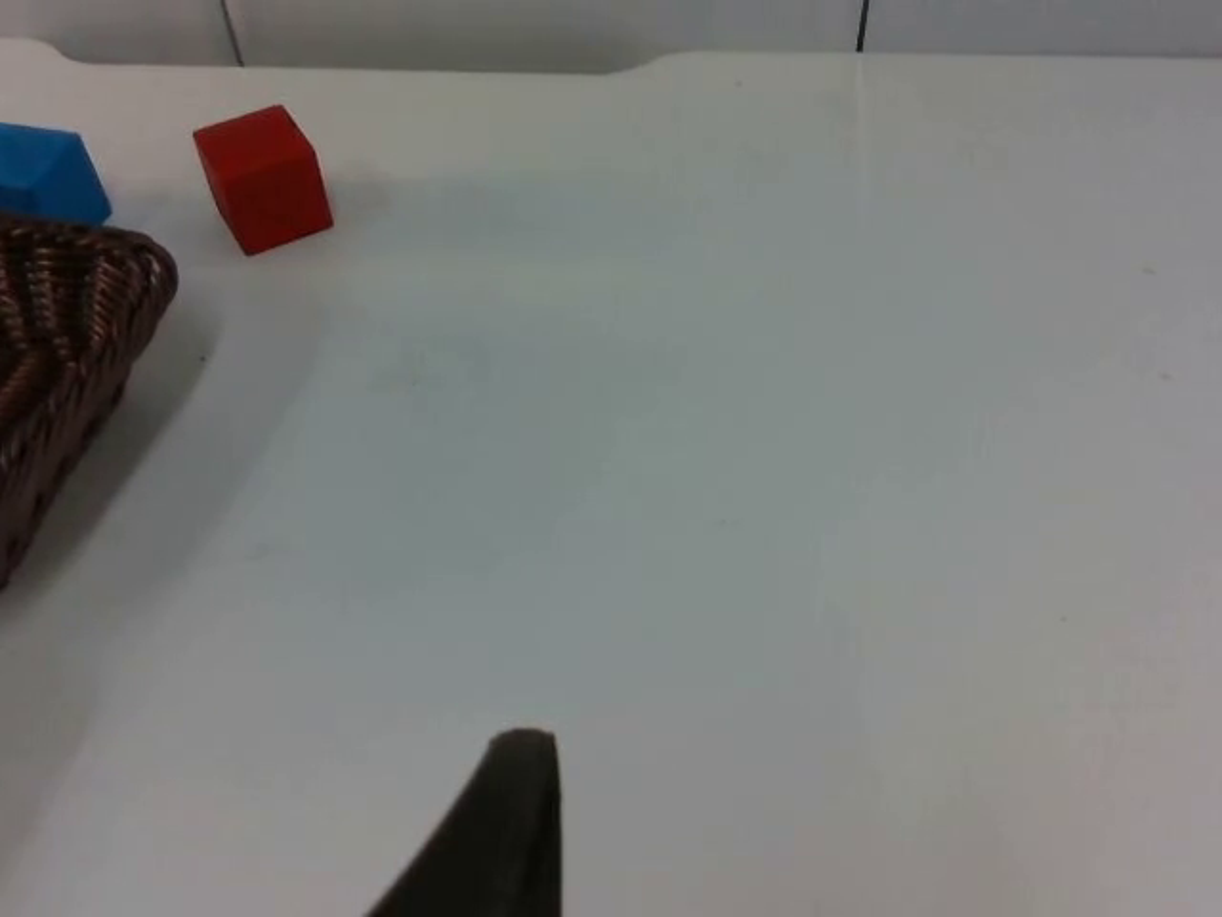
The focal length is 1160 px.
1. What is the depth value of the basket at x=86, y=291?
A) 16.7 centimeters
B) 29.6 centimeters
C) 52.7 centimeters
C) 52.7 centimeters
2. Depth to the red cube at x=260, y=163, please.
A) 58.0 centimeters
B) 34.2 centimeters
A) 58.0 centimeters
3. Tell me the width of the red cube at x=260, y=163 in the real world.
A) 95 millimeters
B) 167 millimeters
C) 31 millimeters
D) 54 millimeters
D) 54 millimeters
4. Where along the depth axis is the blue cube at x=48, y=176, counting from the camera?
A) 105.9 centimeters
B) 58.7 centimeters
B) 58.7 centimeters
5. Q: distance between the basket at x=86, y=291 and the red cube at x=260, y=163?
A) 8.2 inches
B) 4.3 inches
B) 4.3 inches
